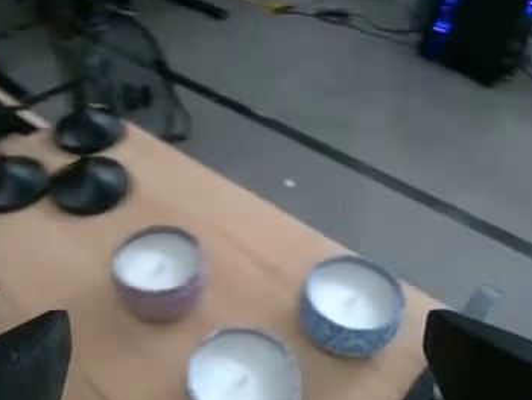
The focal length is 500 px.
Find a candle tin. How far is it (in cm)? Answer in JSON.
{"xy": [348, 339], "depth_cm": 27.8}
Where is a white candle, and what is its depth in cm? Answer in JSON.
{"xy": [351, 294], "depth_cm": 29.8}
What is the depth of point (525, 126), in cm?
218.7
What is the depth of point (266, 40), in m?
2.792
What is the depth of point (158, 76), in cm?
246.5
